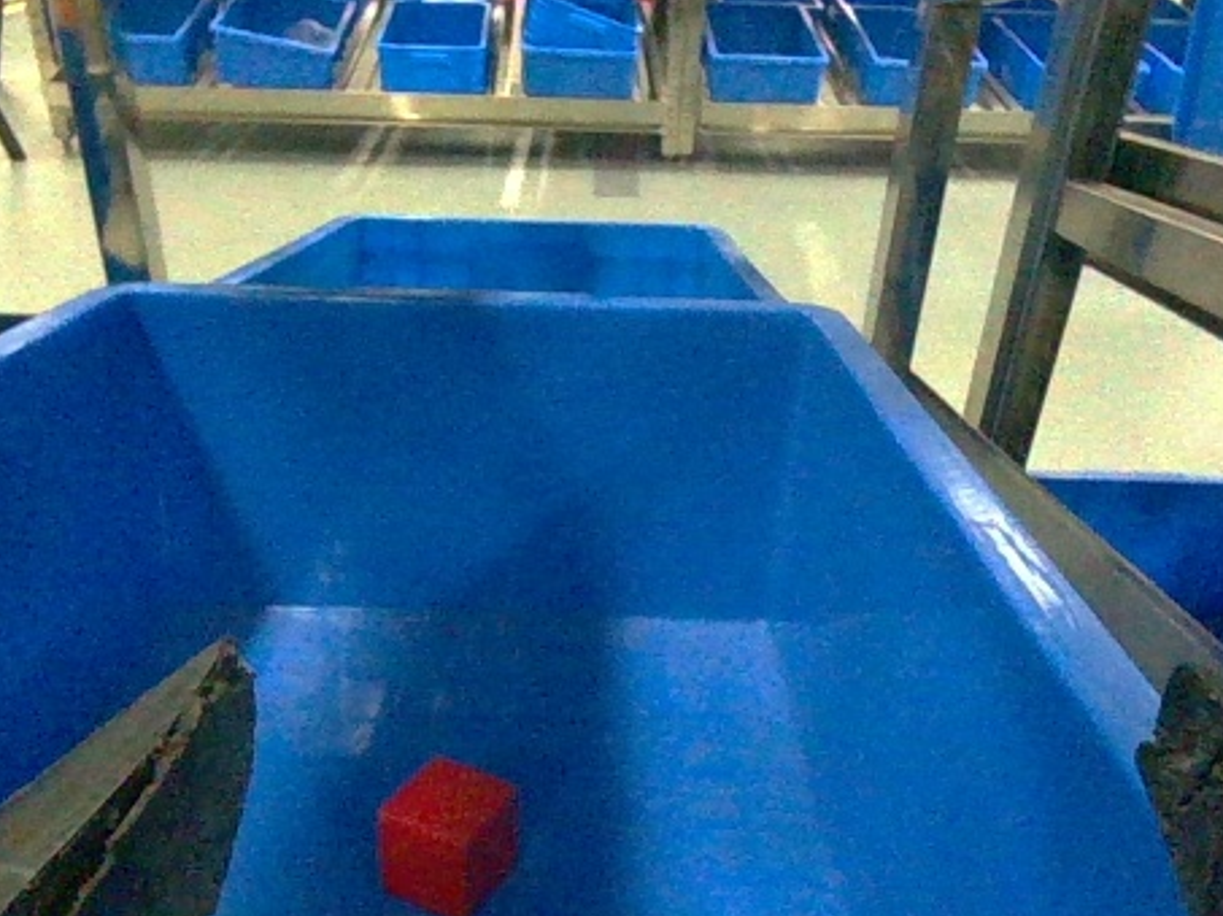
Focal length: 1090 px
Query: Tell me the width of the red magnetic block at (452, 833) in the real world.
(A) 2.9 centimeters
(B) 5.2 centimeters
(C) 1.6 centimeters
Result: B
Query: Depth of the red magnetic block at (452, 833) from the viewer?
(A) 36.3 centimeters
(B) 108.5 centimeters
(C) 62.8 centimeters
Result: A
